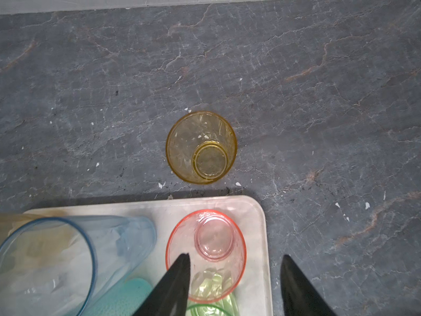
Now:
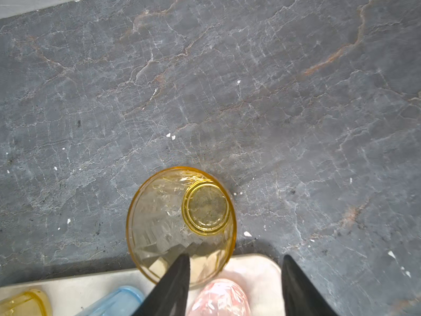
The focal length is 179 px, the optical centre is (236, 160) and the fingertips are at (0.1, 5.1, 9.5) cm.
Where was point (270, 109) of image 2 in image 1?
[261, 100]
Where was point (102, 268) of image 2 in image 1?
[122, 201]
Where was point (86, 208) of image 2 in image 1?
[113, 156]
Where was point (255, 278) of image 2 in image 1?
[241, 215]
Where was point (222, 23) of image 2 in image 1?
[233, 40]
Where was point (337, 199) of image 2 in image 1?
[303, 164]
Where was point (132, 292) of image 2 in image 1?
[144, 221]
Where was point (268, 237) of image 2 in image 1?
[253, 187]
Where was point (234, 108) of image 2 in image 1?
[236, 96]
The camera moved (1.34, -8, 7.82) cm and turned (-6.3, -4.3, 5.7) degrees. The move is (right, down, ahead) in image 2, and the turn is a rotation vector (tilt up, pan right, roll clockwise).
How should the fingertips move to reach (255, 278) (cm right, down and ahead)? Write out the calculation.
Match in image 1: (241, 215)
Lens distortion: small
Corrected for the turn = (241, 215) rotated by (6.3, 4.3, -5.7) degrees = (259, 193)
Disparity in y = 193 - 278 = -85 px
Pixels from centre = 193 - 160 = 33 px
Depth = (focal length * move down - pixels from centre * move ahead) / disparity = (179 * (-8) - 33 * 7.82) / (-85) = (-1432 - 258.06) / (-85) = -1690.06 / (-85) = 19.9 cm
Right of the camera ≈ 2.1 cm
Down from the camera ≈ 12.3 cm
From the fingertips = (right, down, depth) - fingertips = (2.1, 12.3, 19.9) - (0.1, 5.1, 9.5) = (2.0, 7.2, 10.4) cm
Between the fingers? no
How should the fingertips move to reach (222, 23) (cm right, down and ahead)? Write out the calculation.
Match in image 1: (233, 40)
Lens distortion: small, but non-square pixels can throw off triangulation
Depth by eye ≈ 23.7 cm
Right of the camera ≈ -1.8 cm
Down from the camera ≈ -16.8 cm
From the fingertips = (right, down, depth) - fingertips = (-1.8, -16.8, 23.7) - (0.1, 5.1, 9.5) = (-1.9, -21.9, 14.2) cm
Between the fingers? no
